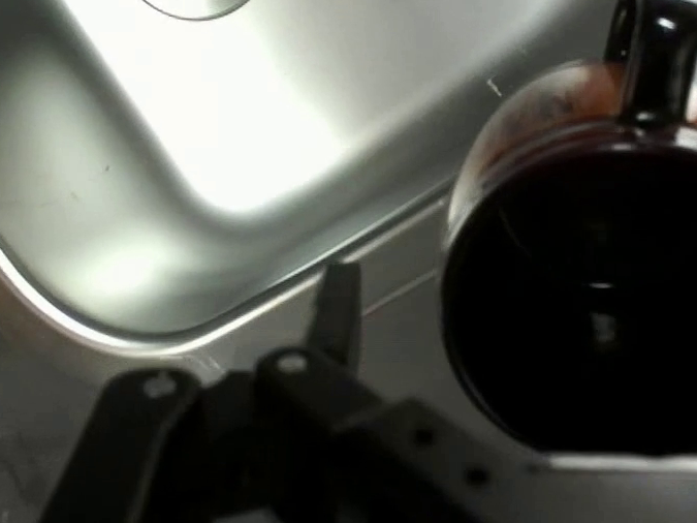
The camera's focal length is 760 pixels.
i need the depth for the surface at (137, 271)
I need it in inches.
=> Around 15.8 inches
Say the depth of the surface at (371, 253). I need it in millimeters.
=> Around 308 millimeters
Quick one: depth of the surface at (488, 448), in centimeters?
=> Around 9.2 centimeters
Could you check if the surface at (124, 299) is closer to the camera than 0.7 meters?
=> Yes
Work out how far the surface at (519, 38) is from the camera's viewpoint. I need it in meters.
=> Around 0.400 meters
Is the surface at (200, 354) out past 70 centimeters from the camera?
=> No
